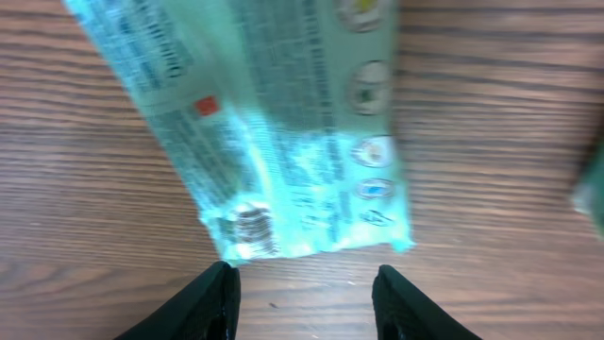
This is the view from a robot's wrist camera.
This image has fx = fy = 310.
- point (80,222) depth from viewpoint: 15.1 cm
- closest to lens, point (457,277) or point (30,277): Point (457,277)
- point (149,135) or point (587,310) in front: Point (149,135)
